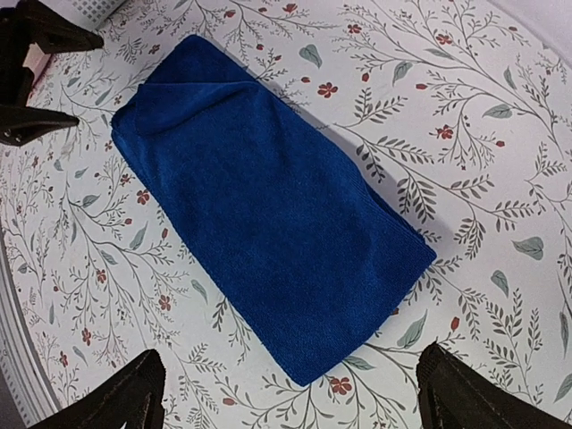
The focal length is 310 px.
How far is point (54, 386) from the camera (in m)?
0.262
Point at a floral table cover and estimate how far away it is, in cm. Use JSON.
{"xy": [445, 100], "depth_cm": 22.6}
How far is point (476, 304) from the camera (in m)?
0.190
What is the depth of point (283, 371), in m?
0.214
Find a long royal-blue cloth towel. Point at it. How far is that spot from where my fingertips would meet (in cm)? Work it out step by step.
Where the fingertips would meet: pixel (291, 368), depth ≈ 9.3 cm
Long royal-blue cloth towel: pixel (305, 249), depth ≈ 22.0 cm
Ahead = object depth - fingertip depth = 22.0 - 9.3 = 12.7 cm
Right of the fingertips ≈ 1.1 cm
Down from the fingertips ≈ -2.5 cm
Straight-line distance = √(ahead² + right² + down²) = √(12.7² + 1.1² + (-2.5)²) = 13.0 cm
